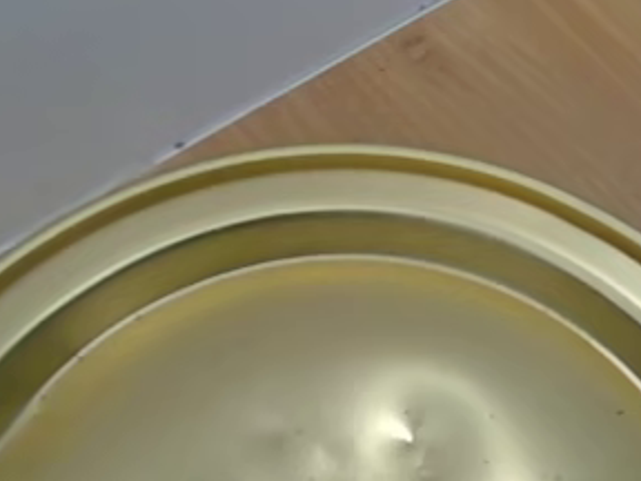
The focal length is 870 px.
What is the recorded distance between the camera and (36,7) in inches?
10.04

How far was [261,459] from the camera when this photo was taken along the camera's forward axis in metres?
0.141

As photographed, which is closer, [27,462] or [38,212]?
[27,462]

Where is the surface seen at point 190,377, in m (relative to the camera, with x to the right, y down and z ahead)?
(-0.021, 0.023, 0.146)

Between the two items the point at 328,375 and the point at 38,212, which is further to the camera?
the point at 38,212

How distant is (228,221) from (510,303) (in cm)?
4.9

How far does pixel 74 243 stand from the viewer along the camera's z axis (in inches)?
5.88

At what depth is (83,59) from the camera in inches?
9.83

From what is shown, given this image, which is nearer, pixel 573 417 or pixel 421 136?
pixel 573 417

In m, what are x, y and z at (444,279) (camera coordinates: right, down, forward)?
(0.021, 0.007, 0.148)

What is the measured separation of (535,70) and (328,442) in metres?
0.149

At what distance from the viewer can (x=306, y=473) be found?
0.459 ft

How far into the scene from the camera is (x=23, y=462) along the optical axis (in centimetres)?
14.4

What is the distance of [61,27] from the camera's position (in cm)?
25.3

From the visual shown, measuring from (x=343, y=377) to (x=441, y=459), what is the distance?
0.83 inches

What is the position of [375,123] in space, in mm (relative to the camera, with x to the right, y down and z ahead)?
(16, -32, 246)

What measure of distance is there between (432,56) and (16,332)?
0.497 feet

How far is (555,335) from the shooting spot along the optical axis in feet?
0.467

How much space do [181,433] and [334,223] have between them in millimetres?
43

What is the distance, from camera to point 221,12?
0.832 feet

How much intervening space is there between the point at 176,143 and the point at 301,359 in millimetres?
112
